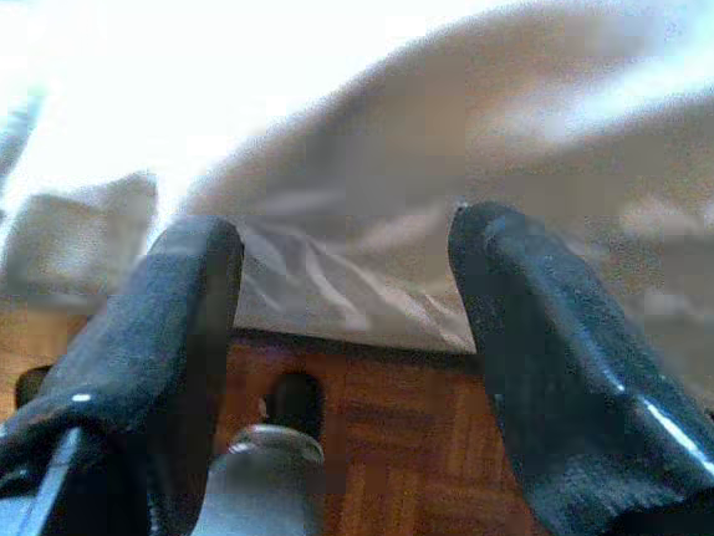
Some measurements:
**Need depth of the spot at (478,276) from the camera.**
Approximately 9 centimetres.

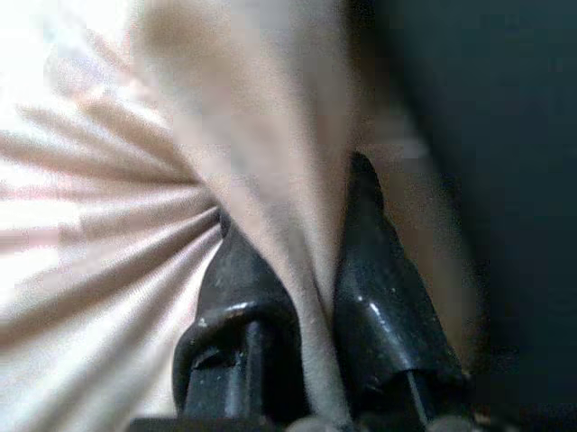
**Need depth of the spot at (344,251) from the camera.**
Approximately 6 centimetres.

